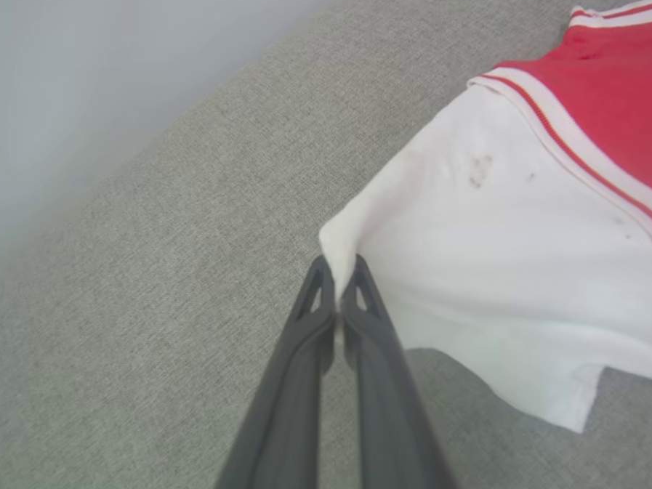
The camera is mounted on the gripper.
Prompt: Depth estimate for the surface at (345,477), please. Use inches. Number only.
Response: 5.4

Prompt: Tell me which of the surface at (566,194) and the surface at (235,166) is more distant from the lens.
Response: surface at (235,166)

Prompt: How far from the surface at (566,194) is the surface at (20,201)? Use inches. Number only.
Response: 19.1

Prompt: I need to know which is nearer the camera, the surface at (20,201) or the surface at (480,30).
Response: surface at (480,30)

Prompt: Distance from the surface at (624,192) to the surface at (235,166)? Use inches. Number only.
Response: 7.5

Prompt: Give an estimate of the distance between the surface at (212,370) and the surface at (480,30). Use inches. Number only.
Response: 9.2

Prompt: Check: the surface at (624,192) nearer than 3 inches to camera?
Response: no

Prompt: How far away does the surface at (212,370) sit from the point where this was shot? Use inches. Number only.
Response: 6.5

